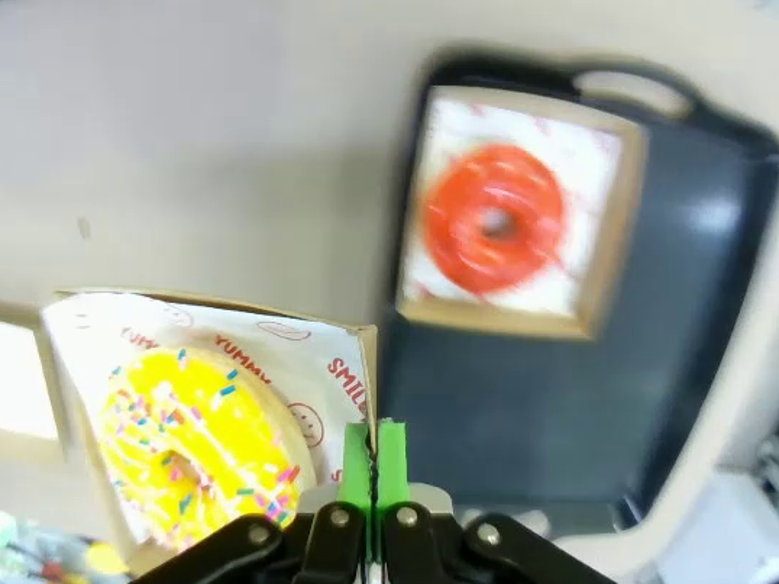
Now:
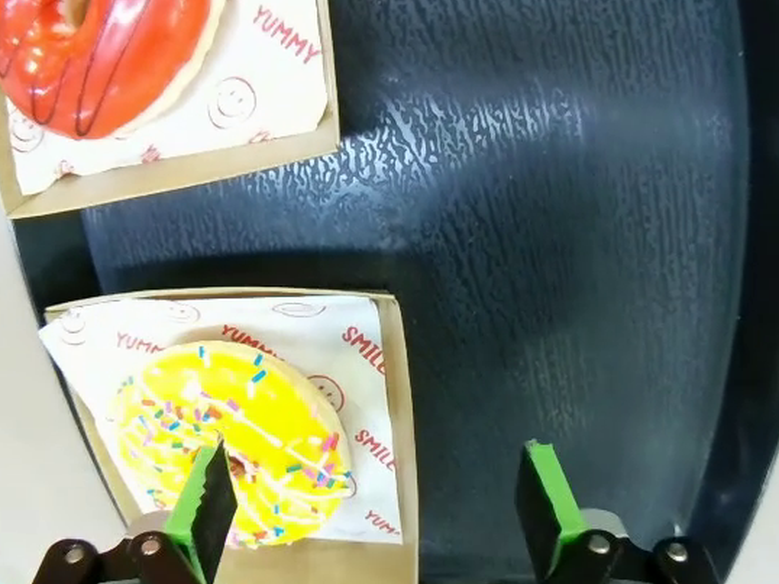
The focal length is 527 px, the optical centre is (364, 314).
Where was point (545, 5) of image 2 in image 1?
[652, 273]
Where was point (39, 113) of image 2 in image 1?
[458, 277]
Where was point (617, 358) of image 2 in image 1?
[627, 409]
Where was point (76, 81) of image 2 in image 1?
[491, 274]
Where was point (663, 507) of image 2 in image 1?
[626, 478]
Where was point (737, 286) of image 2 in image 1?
[681, 386]
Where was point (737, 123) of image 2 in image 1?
[701, 326]
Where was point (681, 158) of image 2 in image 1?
[676, 337]
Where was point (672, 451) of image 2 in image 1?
[637, 451]
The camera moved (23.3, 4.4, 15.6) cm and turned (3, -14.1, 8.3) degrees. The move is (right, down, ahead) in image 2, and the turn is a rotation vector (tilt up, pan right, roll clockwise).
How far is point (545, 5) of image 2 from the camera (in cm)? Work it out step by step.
Match in image 1: (652, 273)
Lens distortion: too large to triangulate
Estimated depth ≈ 13.5 cm
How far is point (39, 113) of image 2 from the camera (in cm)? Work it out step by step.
Match in image 1: (458, 277)
Lens distortion: too large to triangulate
Estimated depth ≈ 13.7 cm
